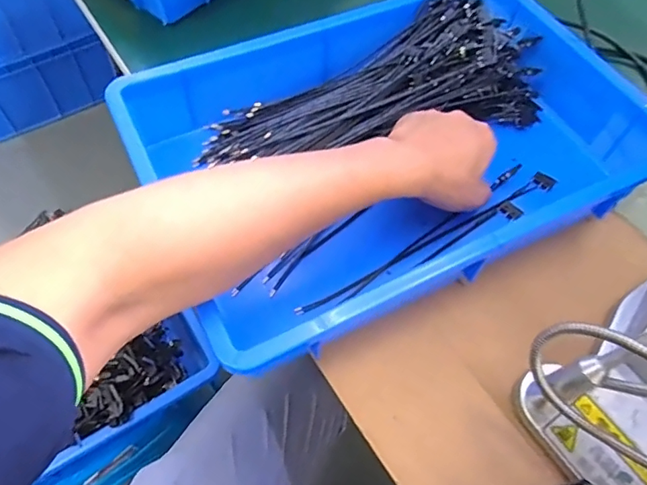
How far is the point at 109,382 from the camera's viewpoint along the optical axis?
1.798ft

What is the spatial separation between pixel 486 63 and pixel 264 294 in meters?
0.322

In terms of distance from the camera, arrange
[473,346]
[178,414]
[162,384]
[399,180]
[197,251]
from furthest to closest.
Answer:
[178,414] > [162,384] > [473,346] > [399,180] > [197,251]

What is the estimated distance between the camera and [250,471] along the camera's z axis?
20.38 inches

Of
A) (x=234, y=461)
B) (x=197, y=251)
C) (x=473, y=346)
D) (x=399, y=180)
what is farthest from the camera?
(x=234, y=461)

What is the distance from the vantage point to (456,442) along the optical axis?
38.7 cm

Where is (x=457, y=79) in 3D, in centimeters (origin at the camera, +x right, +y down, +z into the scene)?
(13.6, -16.5, 52.6)

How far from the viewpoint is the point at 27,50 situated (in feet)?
4.372

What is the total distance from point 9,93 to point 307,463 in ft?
4.444

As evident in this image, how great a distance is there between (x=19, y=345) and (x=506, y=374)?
33.9 centimetres

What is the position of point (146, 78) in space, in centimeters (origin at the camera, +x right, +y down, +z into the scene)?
(-15.7, -14.5, 45.7)

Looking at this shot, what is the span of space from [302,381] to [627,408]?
0.995ft

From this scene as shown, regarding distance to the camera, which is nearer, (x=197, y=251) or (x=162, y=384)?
(x=197, y=251)

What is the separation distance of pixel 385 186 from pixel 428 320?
0.445 feet

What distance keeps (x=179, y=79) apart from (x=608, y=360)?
0.414 m

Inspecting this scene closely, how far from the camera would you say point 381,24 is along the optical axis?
53.6 cm

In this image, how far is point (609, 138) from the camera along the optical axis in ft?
1.660

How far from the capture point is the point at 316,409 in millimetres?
564

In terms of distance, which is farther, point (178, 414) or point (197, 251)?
point (178, 414)

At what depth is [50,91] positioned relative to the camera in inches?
57.18

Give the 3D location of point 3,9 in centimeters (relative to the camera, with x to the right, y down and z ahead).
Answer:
(-77.6, -56.5, 124.3)

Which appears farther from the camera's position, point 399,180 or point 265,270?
point 265,270

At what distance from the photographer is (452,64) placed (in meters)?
0.526
